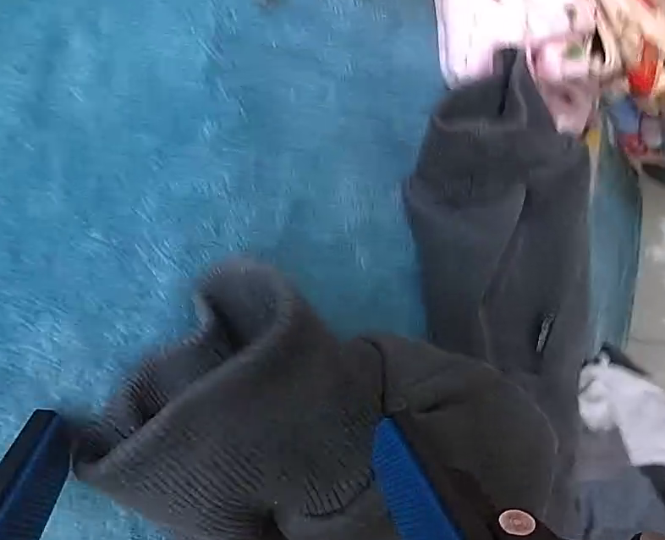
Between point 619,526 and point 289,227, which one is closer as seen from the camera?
point 289,227

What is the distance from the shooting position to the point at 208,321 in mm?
133

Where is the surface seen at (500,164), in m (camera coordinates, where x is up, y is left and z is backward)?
(0.044, -0.074, -0.213)

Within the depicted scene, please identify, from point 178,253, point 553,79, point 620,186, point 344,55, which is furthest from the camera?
point 620,186

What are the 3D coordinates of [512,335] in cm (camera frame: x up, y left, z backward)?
(-3.5, -10.1, -27.2)

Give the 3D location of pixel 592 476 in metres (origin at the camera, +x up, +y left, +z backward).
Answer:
(-0.178, -0.242, -0.394)

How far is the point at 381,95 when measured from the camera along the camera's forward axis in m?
0.209

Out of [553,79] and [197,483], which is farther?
[553,79]

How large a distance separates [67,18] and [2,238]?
5.4 centimetres

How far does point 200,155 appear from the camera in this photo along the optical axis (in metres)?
0.135

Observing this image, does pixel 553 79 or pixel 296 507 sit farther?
pixel 553 79

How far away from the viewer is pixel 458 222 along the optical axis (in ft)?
0.741

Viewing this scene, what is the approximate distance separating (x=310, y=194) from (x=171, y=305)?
66 millimetres

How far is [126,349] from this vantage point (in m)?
0.121

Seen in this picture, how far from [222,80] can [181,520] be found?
0.120 m

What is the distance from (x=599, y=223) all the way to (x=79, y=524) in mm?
850

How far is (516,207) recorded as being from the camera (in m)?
0.228

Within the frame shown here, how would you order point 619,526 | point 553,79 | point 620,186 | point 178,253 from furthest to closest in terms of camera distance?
1. point 620,186
2. point 619,526
3. point 553,79
4. point 178,253

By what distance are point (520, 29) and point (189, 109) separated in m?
0.203

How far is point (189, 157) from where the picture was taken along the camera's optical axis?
0.432 ft

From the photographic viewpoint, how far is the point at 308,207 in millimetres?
174

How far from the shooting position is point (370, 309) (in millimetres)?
214

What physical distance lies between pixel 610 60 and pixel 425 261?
179mm
